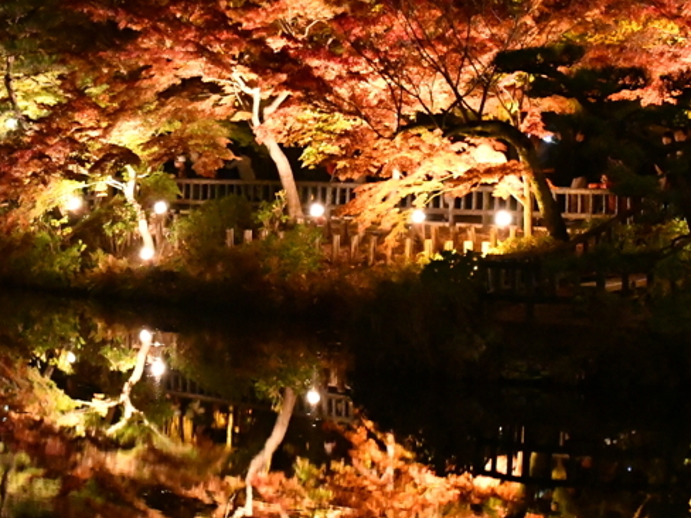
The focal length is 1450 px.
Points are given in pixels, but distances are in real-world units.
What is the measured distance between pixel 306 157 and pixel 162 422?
373 inches

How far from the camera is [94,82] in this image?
954 inches

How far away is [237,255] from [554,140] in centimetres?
801

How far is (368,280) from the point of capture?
64.4 ft

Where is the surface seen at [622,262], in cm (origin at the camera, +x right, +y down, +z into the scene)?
(273, 3, 1451)

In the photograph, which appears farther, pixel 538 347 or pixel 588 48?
pixel 588 48

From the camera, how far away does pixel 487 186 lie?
2192 cm

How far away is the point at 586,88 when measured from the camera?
16217 mm

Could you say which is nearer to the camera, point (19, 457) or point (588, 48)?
point (19, 457)

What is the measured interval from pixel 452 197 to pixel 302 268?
240 cm

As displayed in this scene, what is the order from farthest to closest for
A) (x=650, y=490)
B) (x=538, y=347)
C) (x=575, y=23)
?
(x=575, y=23) → (x=538, y=347) → (x=650, y=490)

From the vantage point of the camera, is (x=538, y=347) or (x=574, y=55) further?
(x=574, y=55)

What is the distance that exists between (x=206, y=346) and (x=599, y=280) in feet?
18.8

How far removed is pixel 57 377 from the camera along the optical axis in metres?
16.2

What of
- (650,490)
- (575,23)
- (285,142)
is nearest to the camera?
(650,490)

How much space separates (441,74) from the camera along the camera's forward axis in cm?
1997

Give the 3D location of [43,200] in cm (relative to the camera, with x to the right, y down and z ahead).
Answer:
(-514, -100, 2434)

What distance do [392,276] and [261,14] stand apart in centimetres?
438

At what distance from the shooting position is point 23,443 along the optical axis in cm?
1226

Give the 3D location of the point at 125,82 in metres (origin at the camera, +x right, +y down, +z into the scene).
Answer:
(-3.61, -2.89, 23.54)

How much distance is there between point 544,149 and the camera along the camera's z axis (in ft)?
98.2

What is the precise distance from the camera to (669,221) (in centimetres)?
1944

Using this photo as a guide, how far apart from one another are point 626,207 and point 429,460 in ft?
33.9
